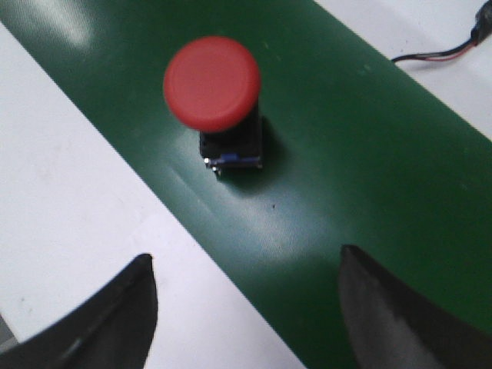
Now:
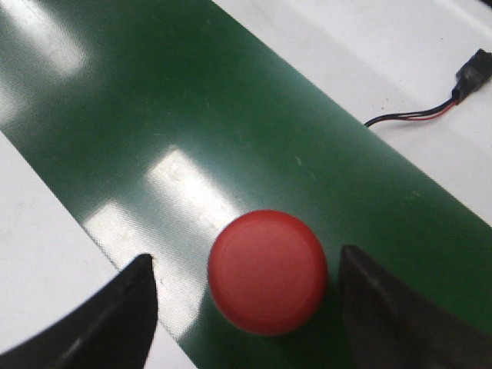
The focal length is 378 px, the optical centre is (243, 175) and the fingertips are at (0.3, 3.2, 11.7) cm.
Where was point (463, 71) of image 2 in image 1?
[483, 11]
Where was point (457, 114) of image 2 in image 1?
[476, 56]
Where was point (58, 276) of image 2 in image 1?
[94, 212]
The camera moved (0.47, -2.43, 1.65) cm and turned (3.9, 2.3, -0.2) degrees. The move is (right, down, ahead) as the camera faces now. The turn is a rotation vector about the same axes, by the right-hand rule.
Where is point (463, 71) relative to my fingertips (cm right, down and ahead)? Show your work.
In image 1: (483, 11)
Lens distortion: small
Without the rotation = (483, 11) rotated by (-3.9, -2.3, 0.2) degrees = (457, 45)
Disparity in y = 45 - 71 = -26 px
Pixels from centre = 45 - 175 = -130 px
Depth = (focal length * move down - pixels from centre * move ahead) / disparity = (378 * (-2.43) - (-130) * 1.65) / (-26) = (-918.54 - (-214.5)) / (-26) = -704.04 / (-26) = 27.1 cm
Right of the camera ~ 15.6 cm
Down from the camera ~ -7.4 cm
From the fingertips = (right, down, depth) - fingertips = (15.6, -7.4, 27.1) - (0.3, 3.2, 11.7) = (15.3, -10.6, 15.4) cm
Would closing now pinch that exact spot? no
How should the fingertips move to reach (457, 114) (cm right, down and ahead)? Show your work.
In image 1: (476, 56)
Lens distortion: small
Without the rotation = (476, 56) rotated by (-3.9, -2.3, 0.2) degrees = (452, 87)
Disparity in y = 87 - 114 = -27 px
Pixels from centre = 87 - 175 = -88 px
Depth = (focal length * move down - pixels from centre * move ahead) / disparity = (378 * (-2.43) - (-88) * 1.65) / (-27) = (-918.54 - (-145.2)) / (-27) = -773.34 / (-27) = 28.6 cm
Right of the camera ~ 16.0 cm
Down from the camera ~ -4.6 cm
From the fingertips = (right, down, depth) - fingertips = (16.0, -4.6, 28.6) - (0.3, 3.2, 11.7) = (15.7, -7.8, 16.9) cm
Would closing now pinch that exact spot? no
